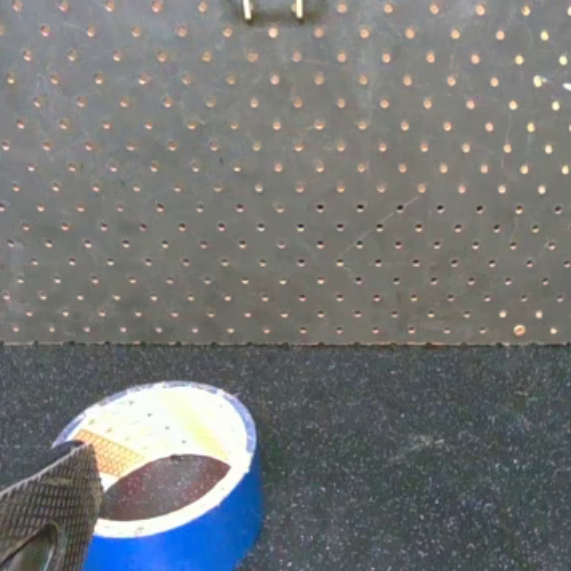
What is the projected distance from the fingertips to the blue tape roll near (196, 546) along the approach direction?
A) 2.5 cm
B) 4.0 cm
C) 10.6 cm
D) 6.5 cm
D
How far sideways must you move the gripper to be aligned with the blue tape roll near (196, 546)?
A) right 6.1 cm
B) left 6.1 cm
B
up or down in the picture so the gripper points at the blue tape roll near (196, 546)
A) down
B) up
A
